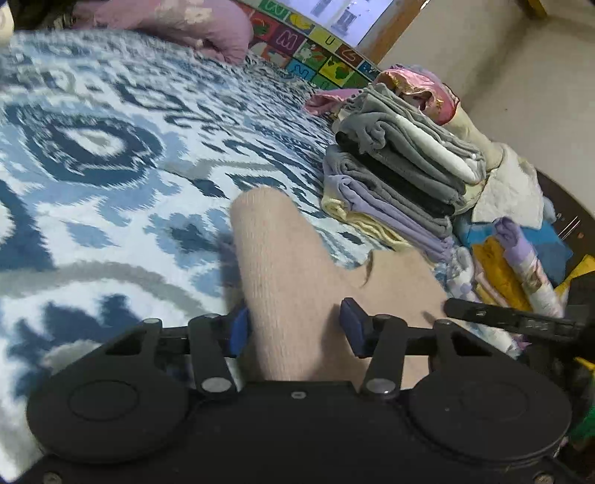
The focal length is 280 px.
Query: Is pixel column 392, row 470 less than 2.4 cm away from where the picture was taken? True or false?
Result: false
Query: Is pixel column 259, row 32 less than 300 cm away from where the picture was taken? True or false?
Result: true
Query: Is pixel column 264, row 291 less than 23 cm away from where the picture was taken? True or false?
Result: true
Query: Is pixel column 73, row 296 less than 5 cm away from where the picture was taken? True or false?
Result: false
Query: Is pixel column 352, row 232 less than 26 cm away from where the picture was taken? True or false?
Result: false
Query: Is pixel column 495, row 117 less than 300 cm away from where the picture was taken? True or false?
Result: true
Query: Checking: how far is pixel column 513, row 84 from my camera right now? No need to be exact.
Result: 122 cm
